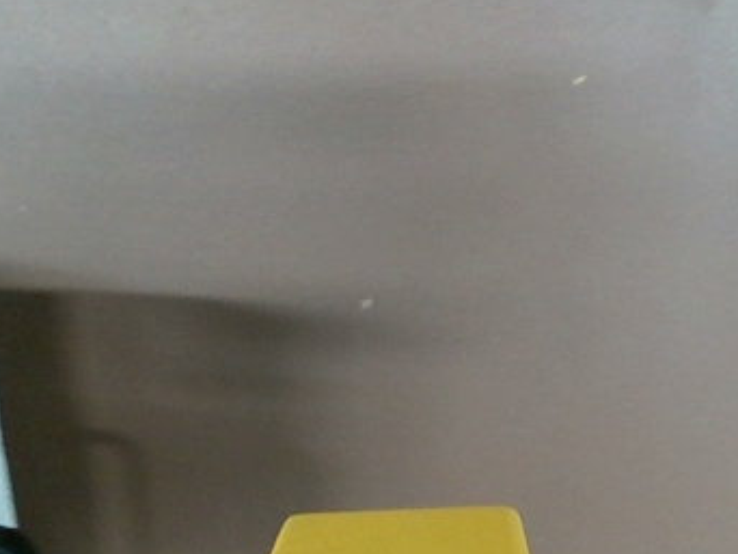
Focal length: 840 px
Check if point (672, 477) is closer to camera than point (14, 292). Format: JSON
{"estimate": true}
What's the depth of point (33, 104) in this frame, in centimeters? Format: JSON
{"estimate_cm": 46.8}
Which has the larger depth value, point (456, 89) or point (307, 550)? Format: JSON
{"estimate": "point (456, 89)"}
How far away does point (555, 367) sit from the point where this was shot, in centimeters? Format: JSON
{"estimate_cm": 42.7}
Could you estimate how far point (214, 70) is from the camera, in centimeters? Format: JSON
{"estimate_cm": 43.6}
